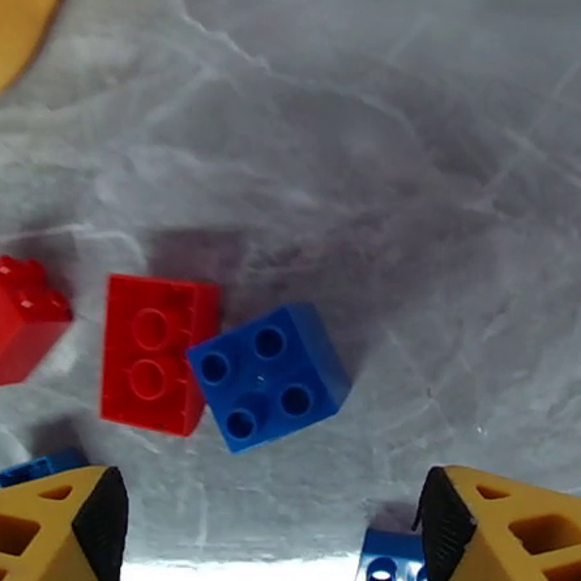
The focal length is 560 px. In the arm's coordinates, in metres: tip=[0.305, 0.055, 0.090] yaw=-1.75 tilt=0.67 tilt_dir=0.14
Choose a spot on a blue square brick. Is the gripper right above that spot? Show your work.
Blue square brick: at (269, 376)
Spot straight below the gripper: (339, 413)
Offset right in the picture ≈ -0.013 m
Offset up in the picture ≈ 0.017 m
Picture right, in the arm's axes = (cos(yaw), sin(yaw)) = (cos(-1.75), sin(-1.75)) = (-0.178, -0.984)
Picture up, in the arm's axes = (-sin(yaw), cos(yaw)) = (0.984, -0.178)
Move = offset right × picture right + offset up × picture up = -0.013 × (-0.178, -0.984) + 0.017 × (0.984, -0.178) = (0.019, 0.010) m
Goal = tip + move = (0.305, 0.055) + (0.019, 0.010) = (0.324, 0.065) m
Distance to move = √(0.019² + 0.010²) = 0.021 m
Lined up (within 0.02 m)? 0.021 ≥ 0.02, so no
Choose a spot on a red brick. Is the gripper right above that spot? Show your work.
Red brick: at (158, 353)
Spot straight below the gripper: (339, 413)
Offset right in the picture ≈ -0.054 m
Offset up in the picture ≈ 0.020 m
Picture right, in the arm's axes = (cos(yaw), sin(yaw)) = (cos(-1.75), sin(-1.75)) = (-0.178, -0.984)
Picture up, in the arm's axes = (-sin(yaw), cos(yaw)) = (0.984, -0.178)
Move = offset right × picture right + offset up × picture up = -0.054 × (-0.178, -0.984) + 0.020 × (0.984, -0.178) = (0.029, 0.050) m
Goal = tip + move = (0.305, 0.055) + (0.029, 0.050) = (0.334, 0.105) m
Distance to move = √(0.029² + 0.050²) = 0.058 m
Lined up (within 0.02 m)? 0.058 ≥ 0.02, so no
